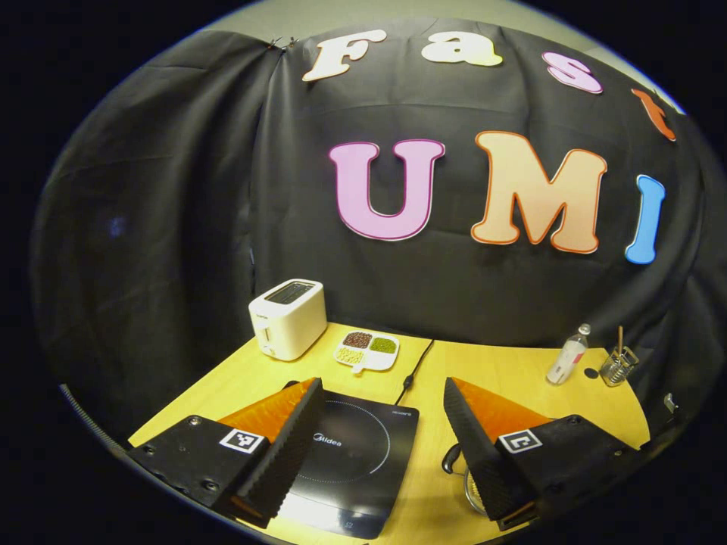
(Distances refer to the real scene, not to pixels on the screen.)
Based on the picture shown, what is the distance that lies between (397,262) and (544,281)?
386 millimetres

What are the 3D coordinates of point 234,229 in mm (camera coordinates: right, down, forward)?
(-434, -162, 716)

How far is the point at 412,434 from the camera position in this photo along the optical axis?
31.0 centimetres

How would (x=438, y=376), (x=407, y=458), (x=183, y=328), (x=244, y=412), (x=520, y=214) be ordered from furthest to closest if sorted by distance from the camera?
1. (x=183, y=328)
2. (x=438, y=376)
3. (x=520, y=214)
4. (x=407, y=458)
5. (x=244, y=412)

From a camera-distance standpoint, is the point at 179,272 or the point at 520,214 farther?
the point at 179,272

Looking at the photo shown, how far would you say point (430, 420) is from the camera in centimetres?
37.9

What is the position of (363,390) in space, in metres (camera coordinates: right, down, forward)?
(-0.004, 0.293, 0.470)

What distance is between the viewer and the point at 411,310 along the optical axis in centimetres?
65.3

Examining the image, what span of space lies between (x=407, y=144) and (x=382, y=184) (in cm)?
12.8

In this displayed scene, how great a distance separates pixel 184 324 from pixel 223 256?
0.281m

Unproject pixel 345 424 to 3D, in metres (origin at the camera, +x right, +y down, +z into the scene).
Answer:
(-0.037, 0.290, 0.332)

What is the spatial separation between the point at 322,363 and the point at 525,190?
2.180ft

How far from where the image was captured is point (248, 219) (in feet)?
2.465

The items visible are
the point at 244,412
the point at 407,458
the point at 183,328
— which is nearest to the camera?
the point at 244,412

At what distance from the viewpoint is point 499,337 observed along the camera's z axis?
1.890 feet

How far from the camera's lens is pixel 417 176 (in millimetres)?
511

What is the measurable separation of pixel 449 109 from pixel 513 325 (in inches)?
25.72

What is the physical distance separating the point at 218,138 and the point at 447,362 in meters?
1.017

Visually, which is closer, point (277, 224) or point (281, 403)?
point (281, 403)

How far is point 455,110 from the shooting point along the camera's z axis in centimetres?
41.8

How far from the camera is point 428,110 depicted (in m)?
0.444

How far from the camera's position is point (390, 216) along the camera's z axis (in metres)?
0.579

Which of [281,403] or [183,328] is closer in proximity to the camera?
[281,403]
